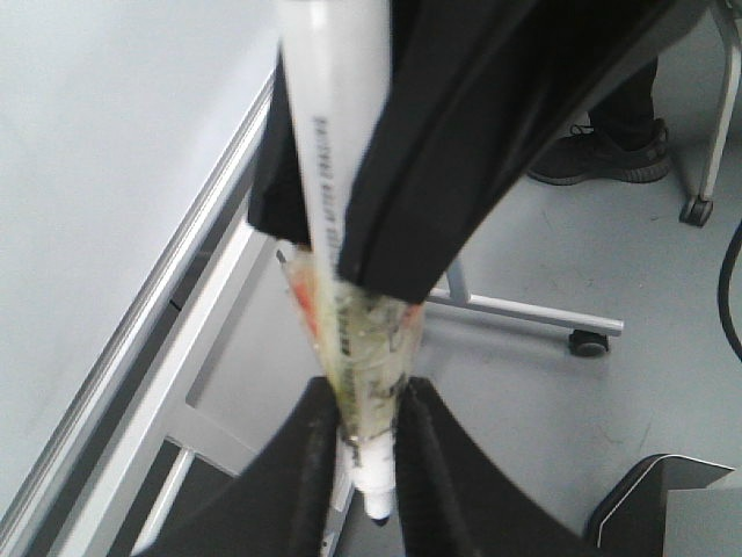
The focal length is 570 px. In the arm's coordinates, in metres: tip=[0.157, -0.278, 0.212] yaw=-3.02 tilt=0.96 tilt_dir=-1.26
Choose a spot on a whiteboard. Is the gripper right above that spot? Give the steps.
Whiteboard: pixel (128, 95)
Going straight down, the gripper lands at: (369, 417)
Gap right in the image ≈ -0.130 m
Gap up in the image ≈ 0.174 m
Image right, in the arm's axes = (cos(yaw), sin(yaw)) = (cos(-3.02), sin(-3.02)) = (-0.993, -0.121)
Image up, in the arm's axes = (-sin(yaw), cos(yaw)) = (0.121, -0.993)
Move = gap right · image right + gap up · image up = -0.130 · (-0.993, -0.121) + 0.174 · (0.121, -0.993) = (0.150, -0.157) m
Goal = tip + move = (0.157, -0.278) + (0.150, -0.157) = (0.307, -0.435) m
Distance to move = √(0.150² + (-0.157)²) = 0.217 m
Lined up (within 0.02 m)? 0.217 ≥ 0.02, so no
